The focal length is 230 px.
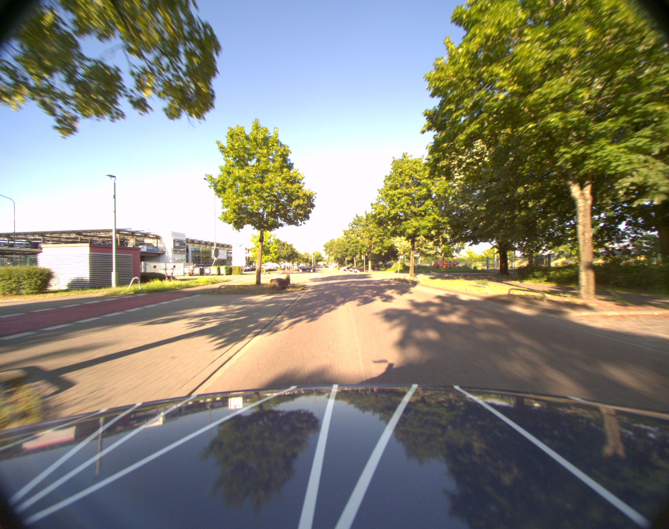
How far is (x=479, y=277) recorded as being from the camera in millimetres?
22963

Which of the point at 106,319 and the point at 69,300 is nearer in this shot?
the point at 106,319

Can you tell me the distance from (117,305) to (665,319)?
1769cm

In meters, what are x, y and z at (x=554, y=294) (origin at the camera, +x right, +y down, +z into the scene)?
(9.65, 1.20, 10.37)

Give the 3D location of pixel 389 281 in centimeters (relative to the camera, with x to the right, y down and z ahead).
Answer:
(514, 139, 2237)

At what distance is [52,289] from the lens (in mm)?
13663

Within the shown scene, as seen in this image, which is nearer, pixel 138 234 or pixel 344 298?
pixel 344 298

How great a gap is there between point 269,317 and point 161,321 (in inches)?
121

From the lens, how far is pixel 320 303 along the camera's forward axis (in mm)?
10269

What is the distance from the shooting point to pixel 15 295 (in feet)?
44.4

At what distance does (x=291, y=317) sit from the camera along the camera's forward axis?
25.2 ft

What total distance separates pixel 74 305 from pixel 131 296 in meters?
2.26

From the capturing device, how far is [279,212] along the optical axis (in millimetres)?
16177

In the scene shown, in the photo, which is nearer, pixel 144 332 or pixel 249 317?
pixel 144 332

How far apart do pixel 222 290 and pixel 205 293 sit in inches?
58.7

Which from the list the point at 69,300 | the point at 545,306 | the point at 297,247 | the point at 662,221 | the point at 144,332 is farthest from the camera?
the point at 297,247

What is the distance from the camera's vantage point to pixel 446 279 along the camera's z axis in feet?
69.3

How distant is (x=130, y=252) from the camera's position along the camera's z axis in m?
18.1

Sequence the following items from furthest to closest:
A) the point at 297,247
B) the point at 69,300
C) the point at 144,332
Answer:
the point at 297,247, the point at 69,300, the point at 144,332

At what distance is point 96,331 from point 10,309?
6551 mm

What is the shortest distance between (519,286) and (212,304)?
55.1ft

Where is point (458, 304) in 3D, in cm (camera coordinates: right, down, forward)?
(499, 150, 957)

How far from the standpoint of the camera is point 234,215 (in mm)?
13040
